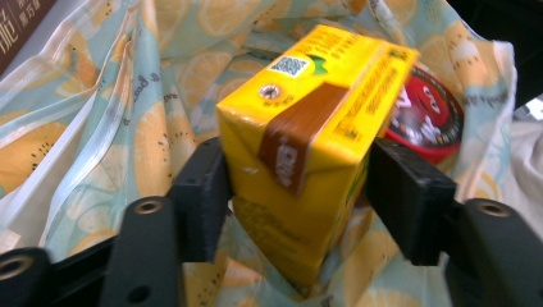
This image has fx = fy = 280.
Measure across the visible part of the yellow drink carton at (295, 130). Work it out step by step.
Actual size ≈ 8.4 cm
Endpoints: (251, 237), (338, 29)
Size in the image = sqrt((338 - 251)^2 + (237 - 29)^2) = 225 px
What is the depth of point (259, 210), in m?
0.089
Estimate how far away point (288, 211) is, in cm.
8.2
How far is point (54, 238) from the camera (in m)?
0.095
